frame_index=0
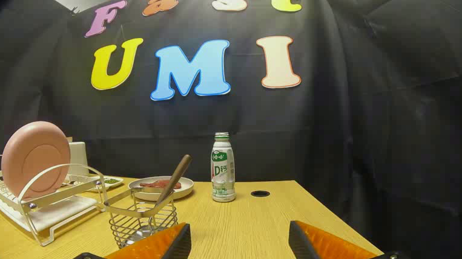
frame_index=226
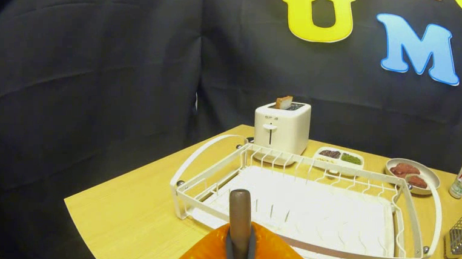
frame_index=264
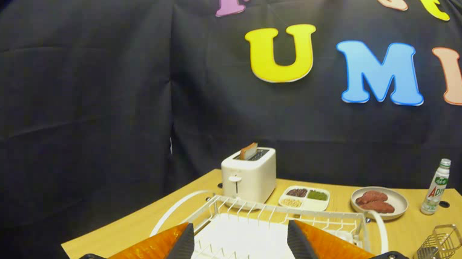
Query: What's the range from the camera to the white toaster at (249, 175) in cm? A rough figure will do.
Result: 52 cm.
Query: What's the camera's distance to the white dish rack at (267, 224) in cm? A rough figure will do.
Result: 45 cm.
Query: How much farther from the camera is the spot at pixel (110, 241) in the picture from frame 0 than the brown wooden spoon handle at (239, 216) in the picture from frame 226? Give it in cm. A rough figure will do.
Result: 12 cm.
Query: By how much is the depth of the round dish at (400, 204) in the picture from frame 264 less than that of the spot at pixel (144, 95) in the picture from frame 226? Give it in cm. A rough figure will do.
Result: 40 cm.
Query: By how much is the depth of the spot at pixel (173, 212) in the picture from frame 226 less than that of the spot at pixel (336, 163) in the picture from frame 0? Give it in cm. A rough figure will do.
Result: 40 cm.
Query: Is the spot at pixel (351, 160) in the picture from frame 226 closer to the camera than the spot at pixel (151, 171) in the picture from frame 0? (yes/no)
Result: Yes.
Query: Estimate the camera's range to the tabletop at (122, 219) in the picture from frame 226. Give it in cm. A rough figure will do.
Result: 29 cm.
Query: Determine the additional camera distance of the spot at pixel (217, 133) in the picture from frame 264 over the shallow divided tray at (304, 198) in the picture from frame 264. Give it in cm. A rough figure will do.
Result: 41 cm.
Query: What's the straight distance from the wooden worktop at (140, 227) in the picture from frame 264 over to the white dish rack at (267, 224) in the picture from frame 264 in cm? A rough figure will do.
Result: 35 cm.
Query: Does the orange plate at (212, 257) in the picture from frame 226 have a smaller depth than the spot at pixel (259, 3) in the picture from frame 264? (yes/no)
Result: Yes.
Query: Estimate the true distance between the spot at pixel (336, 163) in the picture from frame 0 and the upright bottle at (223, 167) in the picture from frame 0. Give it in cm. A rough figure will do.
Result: 52 cm.
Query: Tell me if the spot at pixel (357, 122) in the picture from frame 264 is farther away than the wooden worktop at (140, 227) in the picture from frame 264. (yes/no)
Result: Yes.
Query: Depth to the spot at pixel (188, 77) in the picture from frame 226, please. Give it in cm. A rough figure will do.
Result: 97 cm.
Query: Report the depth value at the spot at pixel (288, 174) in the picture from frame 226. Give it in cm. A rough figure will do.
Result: 47 cm.
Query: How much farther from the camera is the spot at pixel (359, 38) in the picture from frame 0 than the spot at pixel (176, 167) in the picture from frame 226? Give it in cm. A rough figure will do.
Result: 13 cm.
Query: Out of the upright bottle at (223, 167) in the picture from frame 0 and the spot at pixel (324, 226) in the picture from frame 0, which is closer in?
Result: The spot at pixel (324, 226) in the picture from frame 0.
